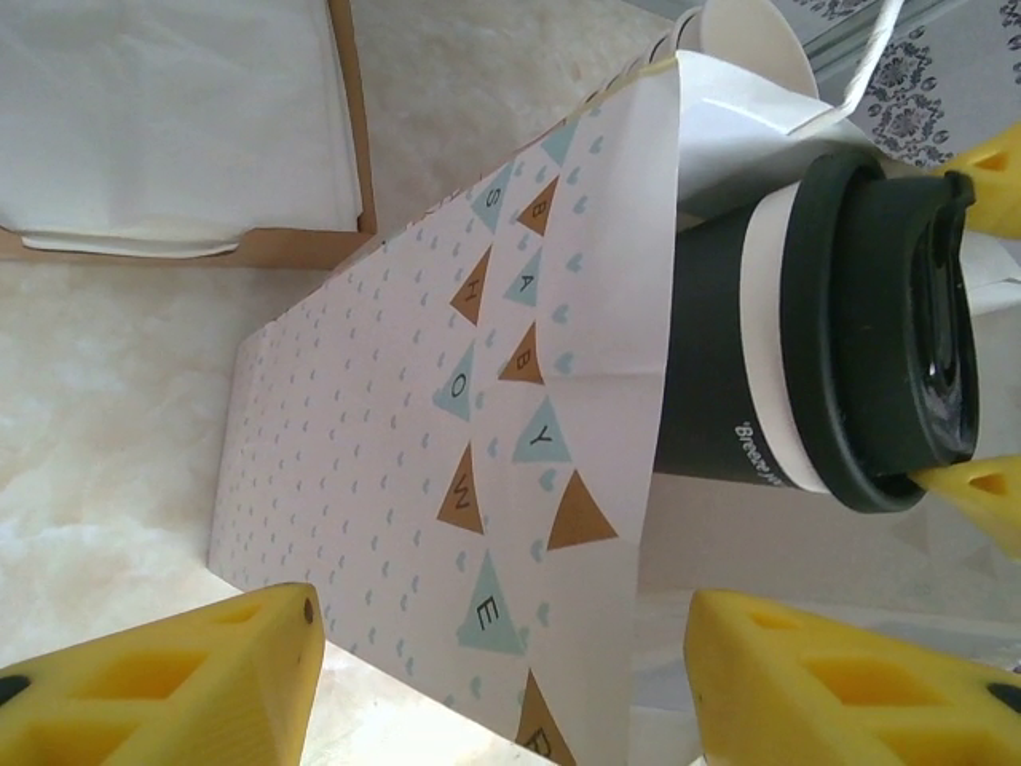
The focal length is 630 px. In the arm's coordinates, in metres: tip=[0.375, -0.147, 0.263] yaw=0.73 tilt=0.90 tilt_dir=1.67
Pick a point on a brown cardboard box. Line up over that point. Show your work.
Brown cardboard box: pixel (267, 248)
Spot straight below the gripper: (184, 559)
Offset right in the image ~ 0.013 m
Offset up in the image ~ 0.145 m
Image right, in the arm's axes = (cos(yaw), sin(yaw)) = (cos(0.73), sin(0.73)) = (0.745, 0.667)
Image up, in the arm's axes = (-sin(yaw), cos(yaw)) = (-0.667, 0.745)
Move = offset right * image right + offset up * image up = 0.013 * (0.745, 0.667) + 0.145 * (-0.667, 0.745) = (-0.087, 0.117) m
Target = tip + move = (0.375, -0.147) + (-0.087, 0.117) = (0.288, -0.030) m
Length of the move = sqrt((-0.087)**2 + 0.117**2) = 0.146 m
Already lined up (within 0.02 m)? 0.146 >= 0.02, so no
